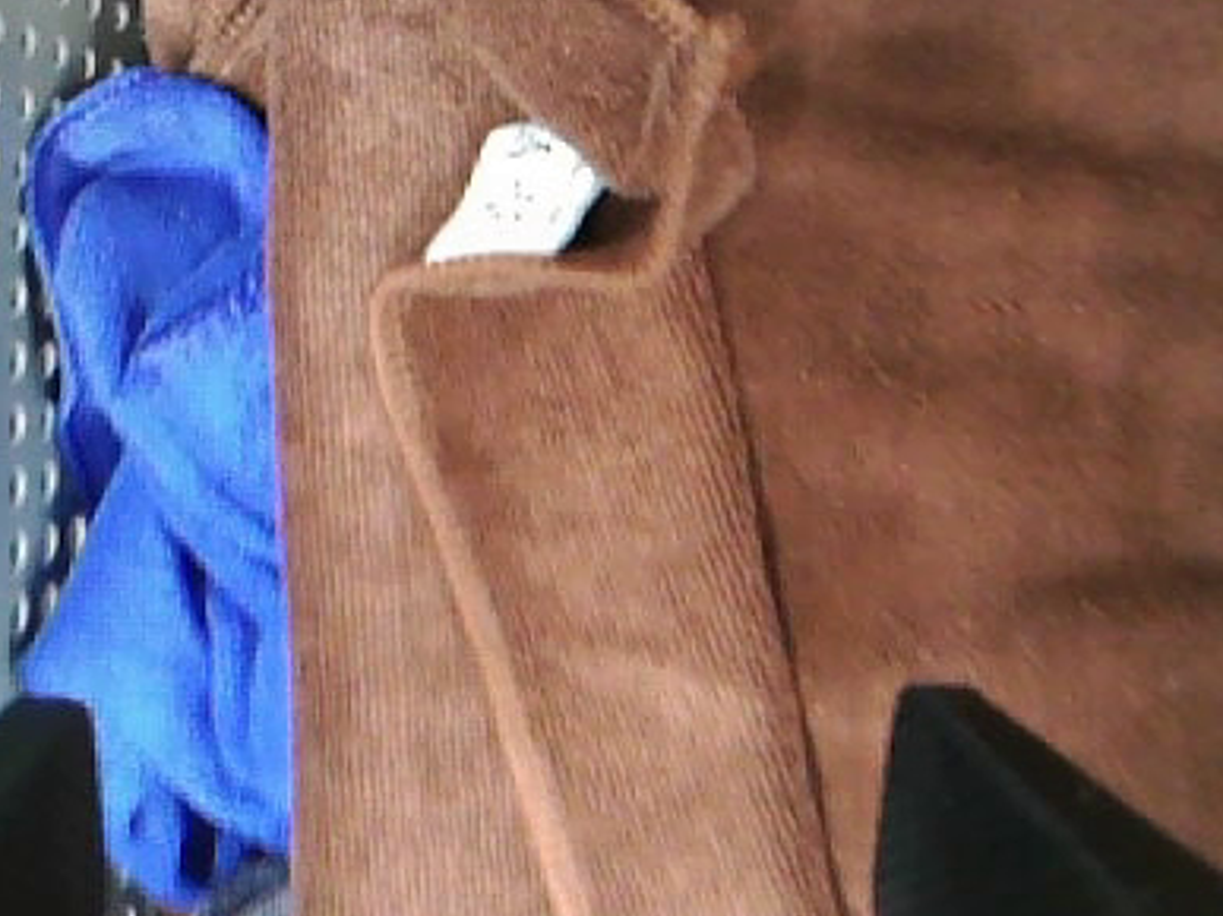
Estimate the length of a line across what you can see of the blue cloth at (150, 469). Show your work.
True span ≈ 13.9 cm
Endpoints: (138, 70), (164, 901)
Span in the image = sqrt((164 - 138)^2 + (901 - 70)^2) = 831 px
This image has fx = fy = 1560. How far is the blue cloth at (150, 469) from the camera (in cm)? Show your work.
Depth = focal length * true span / span in the image = 1560 * 13.9 / 831 = 26.1 cm
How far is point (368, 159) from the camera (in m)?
0.224
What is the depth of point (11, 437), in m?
0.251
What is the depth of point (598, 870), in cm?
21.6
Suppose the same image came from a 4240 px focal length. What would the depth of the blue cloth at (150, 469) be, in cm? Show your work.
Depth = focal length * true span / span in the image = 4240 * 13.9 / 831 = 70.9 cm
